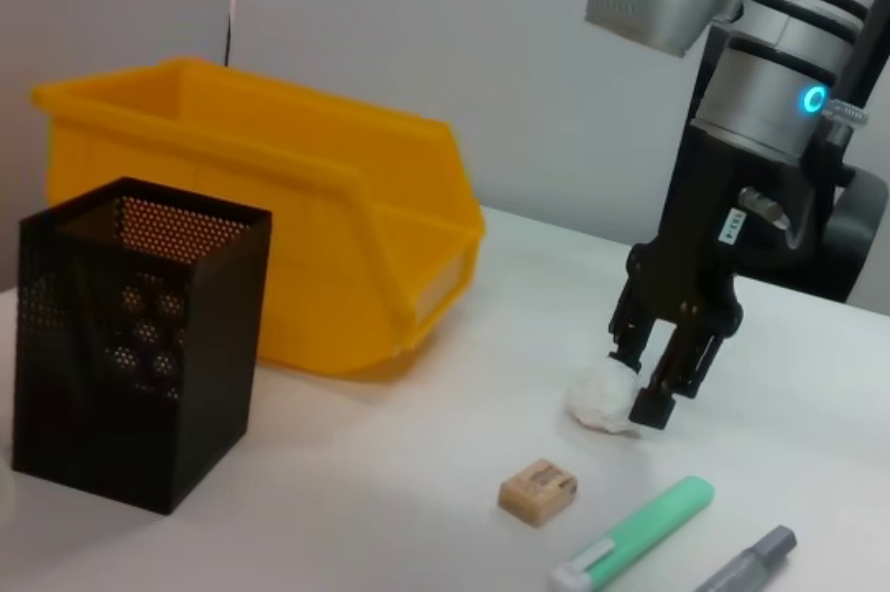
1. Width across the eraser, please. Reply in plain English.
That'd be about 0.023 meters.
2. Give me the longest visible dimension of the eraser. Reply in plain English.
Best guess, 0.032 meters.
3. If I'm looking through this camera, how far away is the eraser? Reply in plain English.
Roughly 0.443 meters.
